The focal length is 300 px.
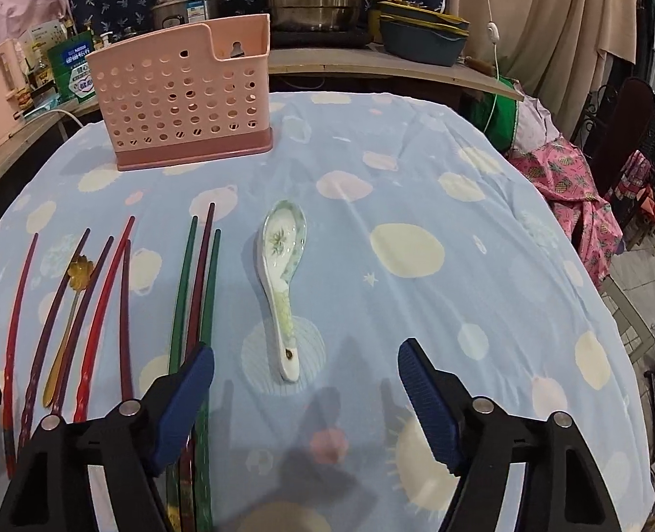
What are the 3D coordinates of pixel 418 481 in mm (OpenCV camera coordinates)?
(47, 106, 117)

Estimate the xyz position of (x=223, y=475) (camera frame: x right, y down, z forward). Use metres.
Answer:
(-0.049, 0.102, 0.115)

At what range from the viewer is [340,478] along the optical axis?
0.390 feet

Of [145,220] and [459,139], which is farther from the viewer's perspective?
[459,139]

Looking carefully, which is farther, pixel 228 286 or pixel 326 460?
pixel 228 286

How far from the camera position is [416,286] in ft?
0.626

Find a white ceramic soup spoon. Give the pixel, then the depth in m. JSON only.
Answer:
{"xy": [286, 277], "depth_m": 0.190}

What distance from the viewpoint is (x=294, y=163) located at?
10.96 inches

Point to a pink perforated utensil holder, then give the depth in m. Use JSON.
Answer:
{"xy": [188, 96], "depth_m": 0.232}

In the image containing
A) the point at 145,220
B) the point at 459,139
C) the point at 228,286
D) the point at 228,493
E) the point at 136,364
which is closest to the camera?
the point at 228,493

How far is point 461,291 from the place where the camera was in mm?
190

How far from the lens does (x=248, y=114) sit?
0.264 meters

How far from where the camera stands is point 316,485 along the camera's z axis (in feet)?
0.381

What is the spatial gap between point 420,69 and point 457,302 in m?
0.584

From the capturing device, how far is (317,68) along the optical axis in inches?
19.56

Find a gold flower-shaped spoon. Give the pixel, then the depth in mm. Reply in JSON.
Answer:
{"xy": [80, 274], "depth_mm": 172}

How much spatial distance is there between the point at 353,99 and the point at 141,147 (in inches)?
12.21

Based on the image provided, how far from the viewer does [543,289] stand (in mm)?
196

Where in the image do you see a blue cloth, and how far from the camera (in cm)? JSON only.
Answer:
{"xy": [428, 214], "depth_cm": 23.9}

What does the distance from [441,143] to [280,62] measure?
38.1cm

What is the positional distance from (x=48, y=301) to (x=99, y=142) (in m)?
0.287
